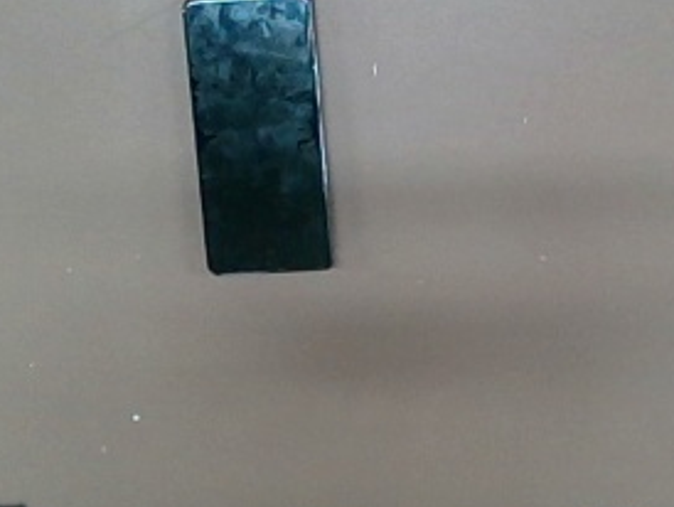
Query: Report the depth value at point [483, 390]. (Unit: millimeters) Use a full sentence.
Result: The depth of point [483, 390] is 565 millimeters.
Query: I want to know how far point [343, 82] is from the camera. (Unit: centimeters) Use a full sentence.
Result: Point [343, 82] sits 53 centimeters from the camera.
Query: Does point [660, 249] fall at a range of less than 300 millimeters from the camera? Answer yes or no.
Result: no
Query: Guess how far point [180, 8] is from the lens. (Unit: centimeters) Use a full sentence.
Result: From where the picture was taken, point [180, 8] is about 52 centimeters away.
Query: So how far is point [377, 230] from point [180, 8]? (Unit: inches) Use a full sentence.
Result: The distance of point [377, 230] from point [180, 8] is about 7 inches.
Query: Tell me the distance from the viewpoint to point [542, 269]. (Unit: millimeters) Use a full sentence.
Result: Point [542, 269] lies at roughly 547 millimeters from the camera.
